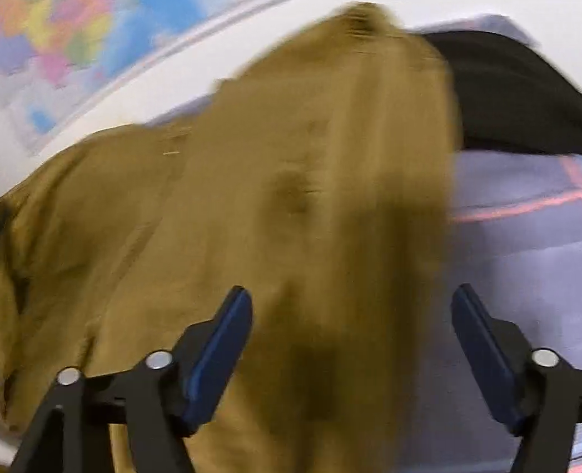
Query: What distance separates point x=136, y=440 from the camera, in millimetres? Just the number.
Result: 56
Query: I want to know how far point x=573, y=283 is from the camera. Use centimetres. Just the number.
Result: 13.2
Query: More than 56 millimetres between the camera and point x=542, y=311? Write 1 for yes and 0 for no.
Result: 1
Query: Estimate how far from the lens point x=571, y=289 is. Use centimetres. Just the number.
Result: 13.1
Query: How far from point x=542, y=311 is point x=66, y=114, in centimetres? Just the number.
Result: 94.1
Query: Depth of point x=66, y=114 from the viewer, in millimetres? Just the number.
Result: 683
